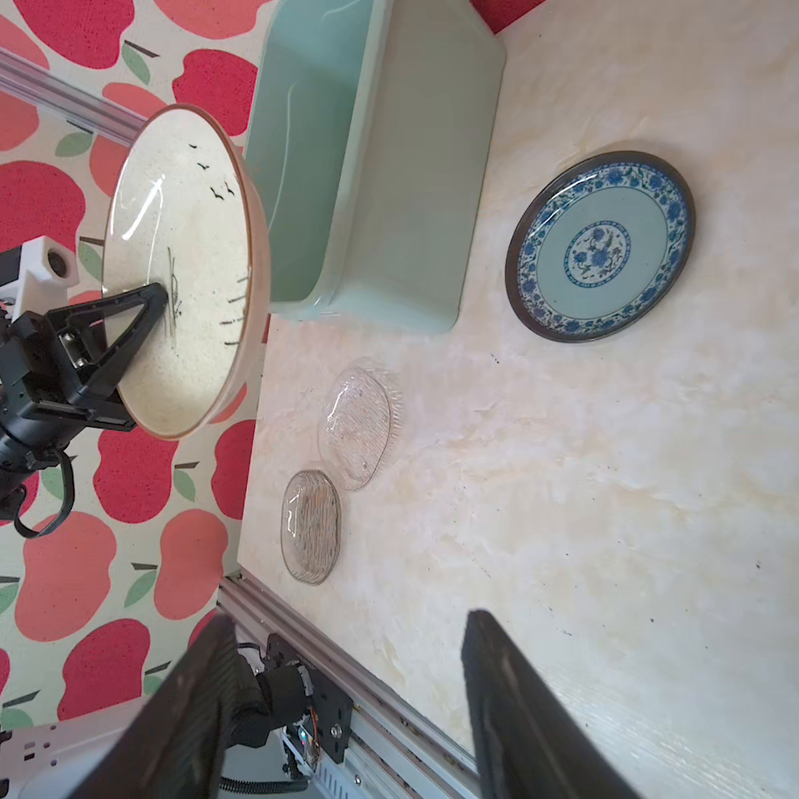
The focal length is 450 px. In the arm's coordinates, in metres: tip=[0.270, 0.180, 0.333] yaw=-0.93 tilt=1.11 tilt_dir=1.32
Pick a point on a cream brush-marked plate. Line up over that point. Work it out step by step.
Cream brush-marked plate: at (188, 240)
Spot straight below the gripper: (740, 561)
Gap right in the picture ≈ -0.181 m
Gap up in the picture ≈ 0.191 m
Picture right, in the arm's axes = (cos(yaw), sin(yaw)) = (cos(-0.93), sin(-0.93)) = (0.598, -0.802)
Picture up, in the arm's axes = (-sin(yaw), cos(yaw)) = (0.802, 0.598)
Move = gap right × picture right + gap up × picture up = -0.181 × (0.598, -0.802) + 0.191 × (0.802, 0.598) = (0.045, 0.259) m
Goal = tip + move = (0.270, 0.180) + (0.045, 0.259) = (0.315, 0.439) m
Length of the move = √(0.045² + 0.259²) = 0.263 m
Lined up already (within 0.02 m)? 0.263 ≥ 0.02, so no
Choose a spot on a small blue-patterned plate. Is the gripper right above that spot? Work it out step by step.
Small blue-patterned plate: at (600, 242)
Spot straight below the gripper: (740, 561)
Gap right in the picture ≈ -0.041 m
Gap up in the picture ≈ 0.238 m
Picture right, in the arm's axes = (cos(yaw), sin(yaw)) = (cos(-0.93), sin(-0.93)) = (0.598, -0.802)
Picture up, in the arm's axes = (-sin(yaw), cos(yaw)) = (0.802, 0.598)
Move = gap right × picture right + gap up × picture up = -0.041 × (0.598, -0.802) + 0.238 × (0.802, 0.598) = (0.166, 0.175) m
Goal = tip + move = (0.270, 0.180) + (0.166, 0.175) = (0.436, 0.355) m
Length of the move = √(0.166² + 0.175²) = 0.241 m
Lined up (within 0.02 m)? 0.241 ≥ 0.02, so no
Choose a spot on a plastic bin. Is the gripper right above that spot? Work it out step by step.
Plastic bin: at (378, 81)
Spot straight below the gripper: (740, 561)
Gap right in the picture ≈ -0.116 m
Gap up in the picture ≈ 0.342 m
Picture right, in the arm's axes = (cos(yaw), sin(yaw)) = (cos(-0.93), sin(-0.93)) = (0.598, -0.802)
Picture up, in the arm's axes = (-sin(yaw), cos(yaw)) = (0.802, 0.598)
Move = gap right × picture right + gap up × picture up = -0.116 × (0.598, -0.802) + 0.342 × (0.802, 0.598) = (0.205, 0.298) m
Goal = tip + move = (0.270, 0.180) + (0.205, 0.298) = (0.475, 0.478) m
Length of the move = √(0.205² + 0.298²) = 0.362 m
Lined up (within 0.02 m)? 0.362 ≥ 0.02, so no
